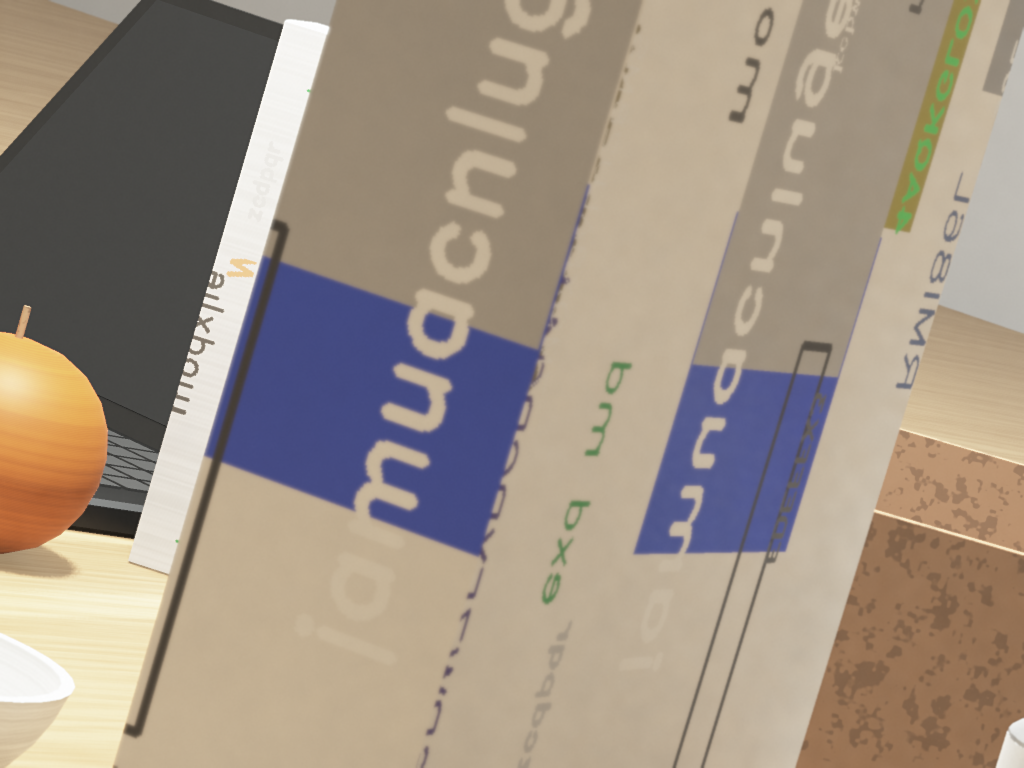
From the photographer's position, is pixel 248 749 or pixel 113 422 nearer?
pixel 248 749

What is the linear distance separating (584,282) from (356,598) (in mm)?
66

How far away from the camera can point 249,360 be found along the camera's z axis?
0.720m

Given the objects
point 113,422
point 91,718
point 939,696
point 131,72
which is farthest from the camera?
point 131,72

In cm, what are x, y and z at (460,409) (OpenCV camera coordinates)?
(-0.9, 0.4, 70.3)

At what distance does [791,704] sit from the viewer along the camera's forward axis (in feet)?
2.825

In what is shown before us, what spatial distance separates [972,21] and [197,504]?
202 mm

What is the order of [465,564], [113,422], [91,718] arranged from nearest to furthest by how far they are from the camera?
1. [465,564]
2. [91,718]
3. [113,422]

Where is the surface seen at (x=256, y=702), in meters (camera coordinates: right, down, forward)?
(-0.043, 0.054, 0.718)

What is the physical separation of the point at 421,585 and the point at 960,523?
0.631m

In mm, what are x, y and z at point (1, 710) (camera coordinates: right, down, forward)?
(-115, 73, 951)

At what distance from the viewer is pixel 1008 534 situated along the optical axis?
4.323ft

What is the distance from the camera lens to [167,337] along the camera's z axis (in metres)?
1.615

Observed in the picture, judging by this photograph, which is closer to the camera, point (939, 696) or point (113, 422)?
point (939, 696)

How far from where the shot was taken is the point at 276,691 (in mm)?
716

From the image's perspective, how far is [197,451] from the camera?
1380 millimetres

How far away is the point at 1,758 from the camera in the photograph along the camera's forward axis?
966 millimetres

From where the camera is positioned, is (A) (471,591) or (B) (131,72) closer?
(A) (471,591)

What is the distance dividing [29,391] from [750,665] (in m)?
0.505

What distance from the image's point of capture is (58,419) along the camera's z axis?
4.260 feet

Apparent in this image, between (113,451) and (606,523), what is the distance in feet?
2.631

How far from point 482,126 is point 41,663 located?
13.39 inches

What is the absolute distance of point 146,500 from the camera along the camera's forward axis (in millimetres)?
1383
